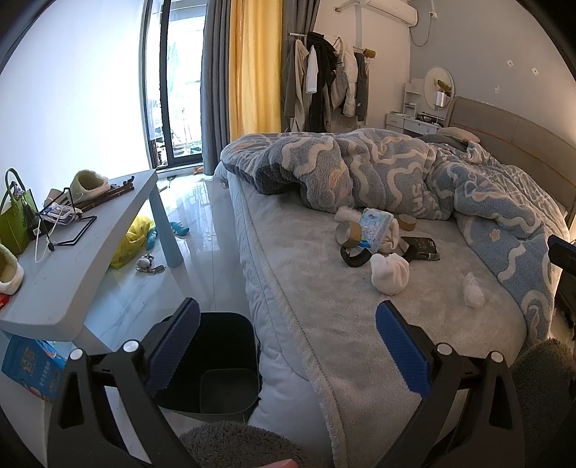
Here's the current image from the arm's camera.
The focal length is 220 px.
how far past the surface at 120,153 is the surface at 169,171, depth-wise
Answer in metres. 0.71
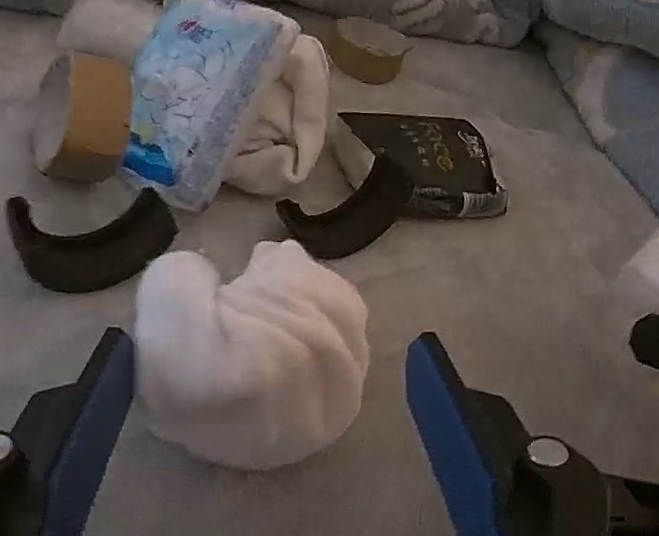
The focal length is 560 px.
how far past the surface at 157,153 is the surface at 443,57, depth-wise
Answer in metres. 0.18
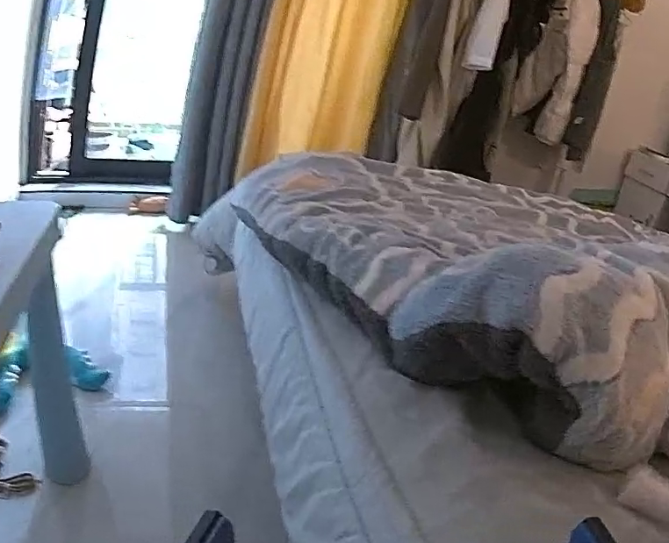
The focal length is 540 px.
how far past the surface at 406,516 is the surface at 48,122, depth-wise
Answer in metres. 1.64
